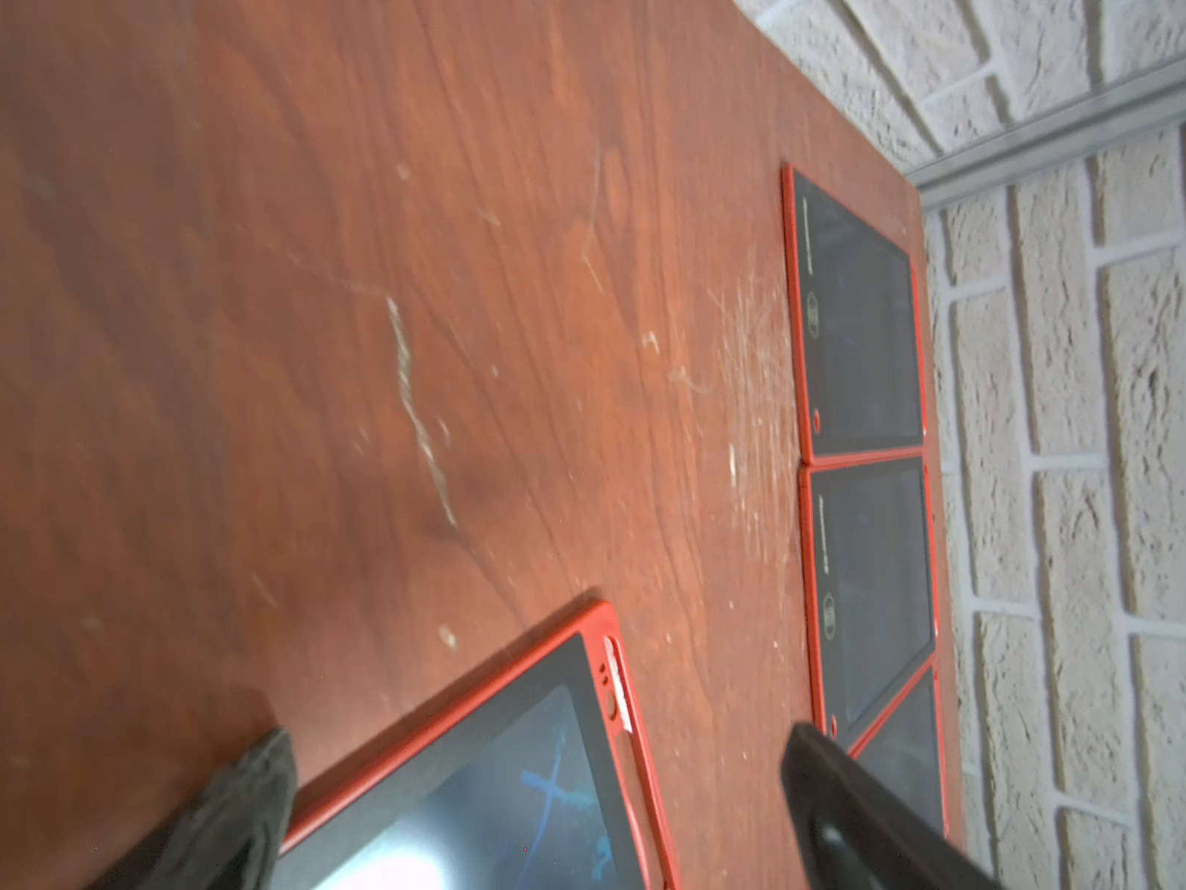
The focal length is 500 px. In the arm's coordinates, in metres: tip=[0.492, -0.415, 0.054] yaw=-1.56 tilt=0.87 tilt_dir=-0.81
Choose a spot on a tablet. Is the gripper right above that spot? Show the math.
Tablet: pixel (857, 363)
Where the gripper would land: (460, 694)
Gap right in the image ≈ 0.270 m
Gap up in the image ≈ 0.119 m
Image right, in the arm's axes = (cos(yaw), sin(yaw)) = (cos(-1.56), sin(-1.56)) = (0.011, -1.000)
Image up, in the arm's axes = (-sin(yaw), cos(yaw)) = (1.000, 0.011)
Move = gap right × image right + gap up × image up = 0.270 × (0.011, -1.000) + 0.119 × (1.000, 0.011) = (0.122, -0.269) m
New position = tip + move = (0.492, -0.415) + (0.122, -0.269) = (0.614, -0.684) m
Distance to move = √(0.122² + (-0.269)²) = 0.295 m
Lined up (within 0.02 m)? 0.295 ≥ 0.02, so no
